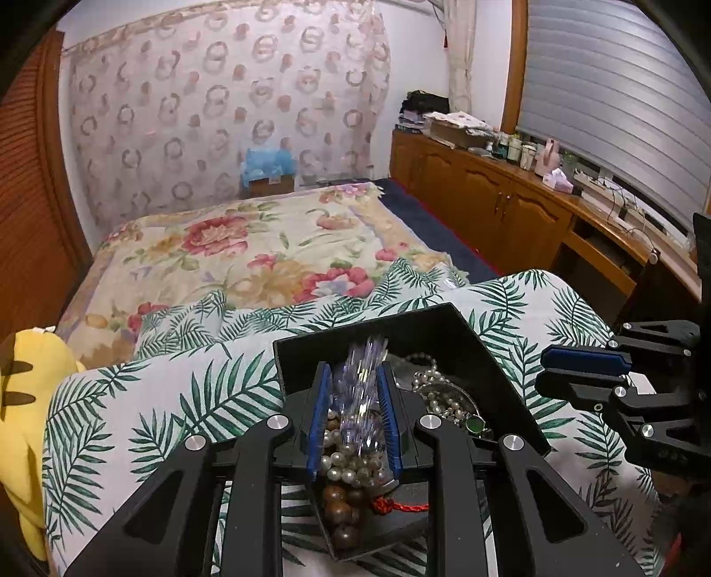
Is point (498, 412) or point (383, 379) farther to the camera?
point (498, 412)

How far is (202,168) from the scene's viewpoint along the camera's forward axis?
1481 millimetres

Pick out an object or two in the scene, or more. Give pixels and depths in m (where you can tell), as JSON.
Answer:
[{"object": "yellow plush toy", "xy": [26, 399]}, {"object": "leaf-print cloth", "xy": [177, 399], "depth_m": 0.173}, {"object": "floral bedspread", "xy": [249, 248], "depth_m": 0.848}, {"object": "black box", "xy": [400, 322], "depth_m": 0.182}, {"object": "purple jewelled hair comb", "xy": [360, 390], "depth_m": 0.124}]

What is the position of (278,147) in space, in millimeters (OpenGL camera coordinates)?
(-538, 1081, -1638)

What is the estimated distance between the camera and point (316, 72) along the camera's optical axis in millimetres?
1348

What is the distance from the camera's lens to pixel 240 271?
740 millimetres

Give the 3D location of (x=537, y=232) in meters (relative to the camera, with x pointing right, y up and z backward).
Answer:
(0.879, 0.337, -1.083)

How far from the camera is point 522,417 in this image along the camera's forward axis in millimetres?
131

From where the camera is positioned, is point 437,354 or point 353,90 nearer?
point 437,354

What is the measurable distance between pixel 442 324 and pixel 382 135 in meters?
2.143

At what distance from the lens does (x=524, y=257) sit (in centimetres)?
119.7

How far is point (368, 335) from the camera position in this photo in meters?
0.178

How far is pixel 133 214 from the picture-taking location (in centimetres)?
138.8

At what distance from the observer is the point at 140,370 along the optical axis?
183 mm

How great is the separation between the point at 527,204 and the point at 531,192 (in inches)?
2.70

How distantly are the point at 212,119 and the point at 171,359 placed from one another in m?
1.823

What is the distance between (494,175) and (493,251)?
42.9cm

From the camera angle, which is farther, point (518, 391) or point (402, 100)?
point (402, 100)
